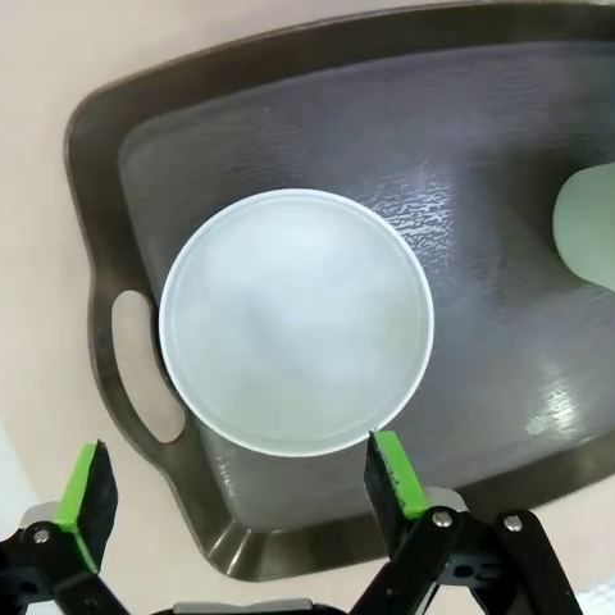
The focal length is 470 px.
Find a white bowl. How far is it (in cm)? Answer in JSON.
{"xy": [295, 322], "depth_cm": 22.2}
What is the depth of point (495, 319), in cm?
23.8
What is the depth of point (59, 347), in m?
0.256
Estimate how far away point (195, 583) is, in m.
0.291
